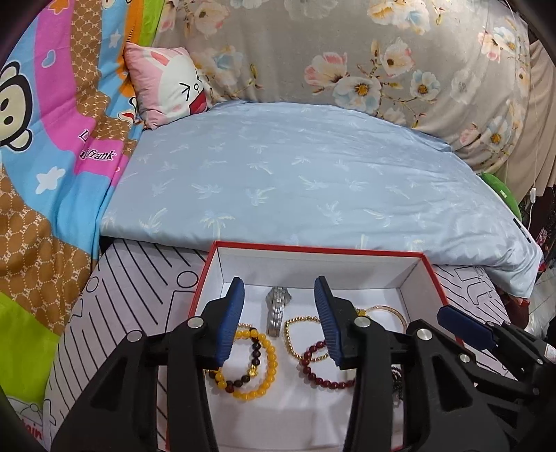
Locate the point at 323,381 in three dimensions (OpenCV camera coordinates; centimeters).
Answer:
(4.0, 13.8, 15.0)

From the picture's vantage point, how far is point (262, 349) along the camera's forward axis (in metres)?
0.173

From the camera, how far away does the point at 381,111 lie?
0.819 m

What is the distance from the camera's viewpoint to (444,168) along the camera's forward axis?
0.586 metres

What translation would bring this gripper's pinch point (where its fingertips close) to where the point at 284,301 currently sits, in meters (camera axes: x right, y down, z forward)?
(0.006, 0.044, 0.081)

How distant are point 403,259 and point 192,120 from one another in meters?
0.711

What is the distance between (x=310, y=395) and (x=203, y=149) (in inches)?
18.12

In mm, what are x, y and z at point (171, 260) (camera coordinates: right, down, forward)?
(-133, 44, 242)

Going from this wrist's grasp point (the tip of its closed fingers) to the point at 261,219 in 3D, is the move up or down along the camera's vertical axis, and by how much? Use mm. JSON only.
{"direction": "up", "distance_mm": 43}

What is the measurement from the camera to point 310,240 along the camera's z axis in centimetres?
24.2

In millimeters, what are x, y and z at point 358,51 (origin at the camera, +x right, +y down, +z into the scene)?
(329, -714, 613)

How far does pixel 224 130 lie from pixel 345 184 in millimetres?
373

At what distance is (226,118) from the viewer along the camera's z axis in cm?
63.8

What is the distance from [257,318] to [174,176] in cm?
26.7

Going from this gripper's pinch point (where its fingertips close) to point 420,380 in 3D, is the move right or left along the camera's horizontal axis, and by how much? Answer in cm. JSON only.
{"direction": "right", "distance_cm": 4.6}

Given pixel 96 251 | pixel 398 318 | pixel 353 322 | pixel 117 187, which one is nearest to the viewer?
pixel 353 322

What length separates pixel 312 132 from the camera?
1.932ft

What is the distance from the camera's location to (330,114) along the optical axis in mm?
777

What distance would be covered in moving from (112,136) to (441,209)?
726 mm

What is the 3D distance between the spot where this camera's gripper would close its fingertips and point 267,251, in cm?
6.8

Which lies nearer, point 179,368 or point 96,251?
point 179,368

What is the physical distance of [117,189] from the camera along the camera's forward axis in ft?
0.946

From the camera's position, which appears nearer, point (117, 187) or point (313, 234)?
point (313, 234)

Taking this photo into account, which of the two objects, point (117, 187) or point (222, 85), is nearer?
point (117, 187)

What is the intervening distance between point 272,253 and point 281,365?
4.19 inches

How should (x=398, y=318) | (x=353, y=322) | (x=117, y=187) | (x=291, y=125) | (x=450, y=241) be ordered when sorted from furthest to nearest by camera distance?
(x=291, y=125)
(x=117, y=187)
(x=450, y=241)
(x=398, y=318)
(x=353, y=322)

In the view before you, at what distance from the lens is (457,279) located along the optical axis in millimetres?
243
